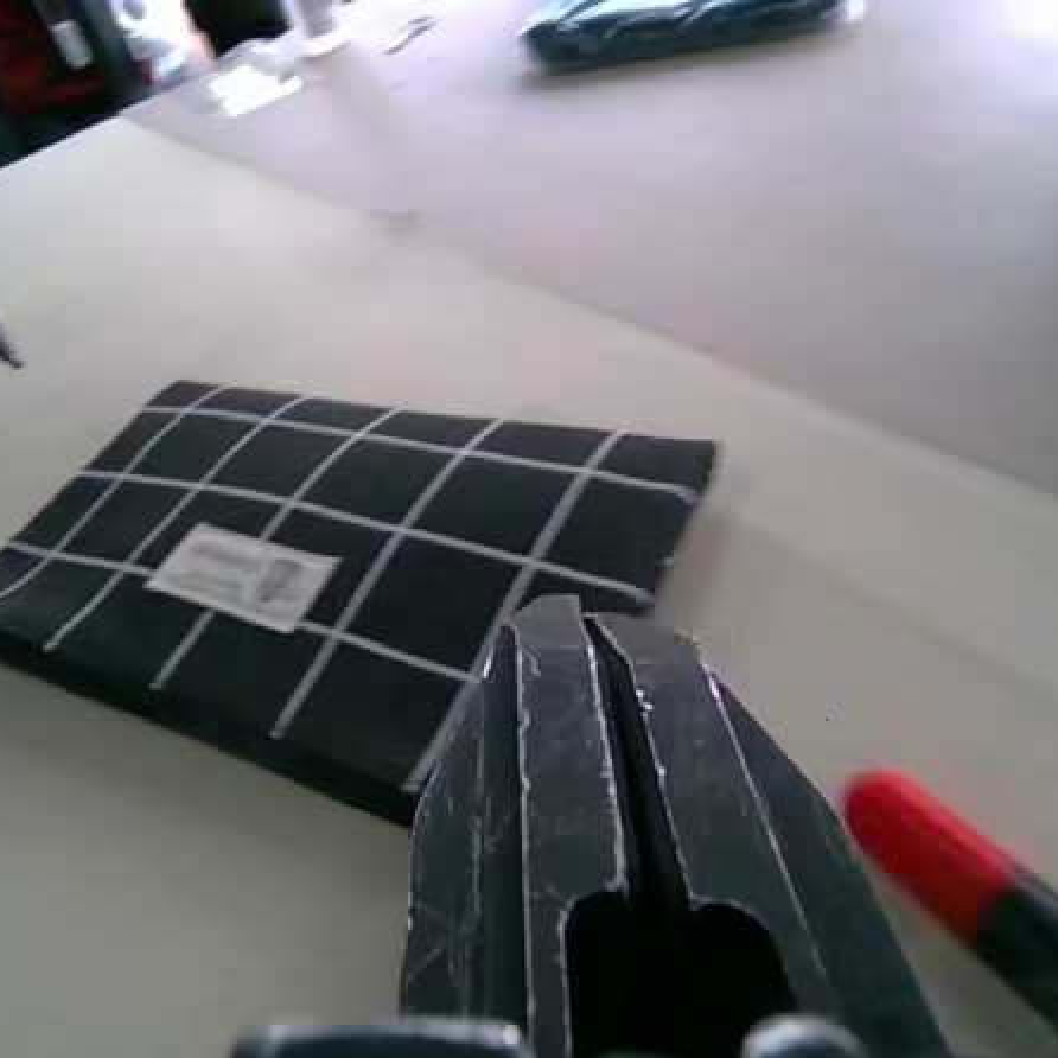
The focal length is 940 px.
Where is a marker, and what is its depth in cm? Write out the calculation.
Location: (988, 886)
Edge pixels: (973, 953), (1032, 876)
Apparent span = √((1032 − 973)² + (953 − 876)²) = 97 px
Actual span ≈ 1.7 cm
Distance from the camera = focal length × actual span ÷ apparent span = 940 × 1.7 ÷ 97 = 16.5 cm
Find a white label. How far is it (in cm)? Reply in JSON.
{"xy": [266, 584], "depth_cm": 24.7}
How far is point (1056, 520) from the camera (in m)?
0.220
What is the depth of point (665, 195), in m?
0.387
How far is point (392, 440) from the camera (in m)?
0.279
